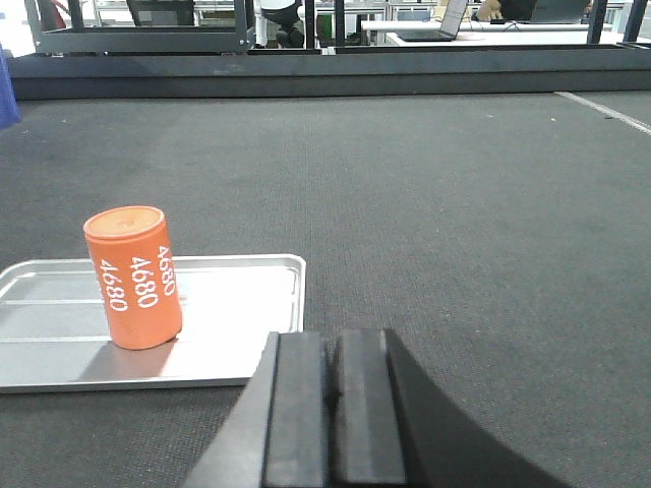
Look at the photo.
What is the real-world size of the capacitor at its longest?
Roughly 92 millimeters.

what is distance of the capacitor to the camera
Roughly 299 millimeters.

